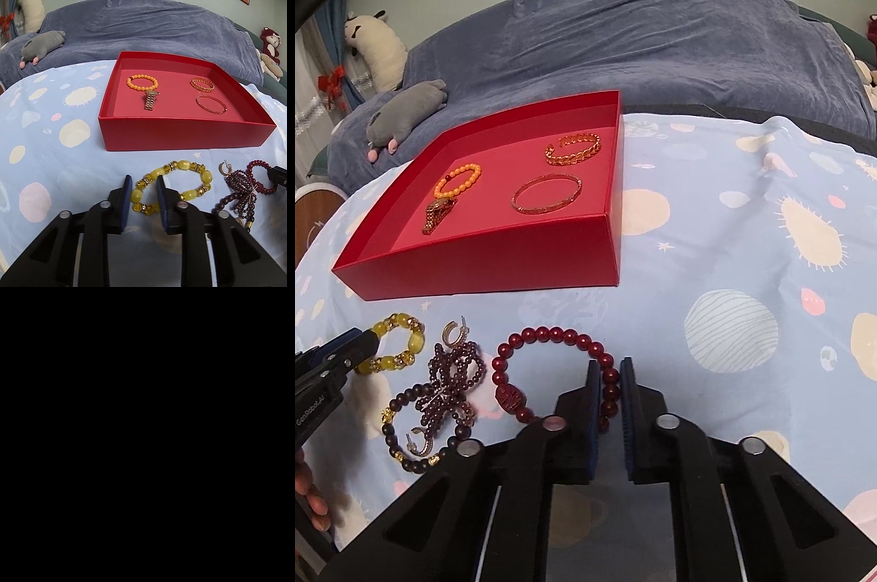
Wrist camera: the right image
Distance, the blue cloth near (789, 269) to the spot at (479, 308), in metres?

0.186 m

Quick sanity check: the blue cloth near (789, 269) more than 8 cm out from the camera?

yes

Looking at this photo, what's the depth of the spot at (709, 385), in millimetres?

110 mm

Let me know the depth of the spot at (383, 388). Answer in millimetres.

144 mm

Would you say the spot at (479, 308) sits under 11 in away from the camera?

yes

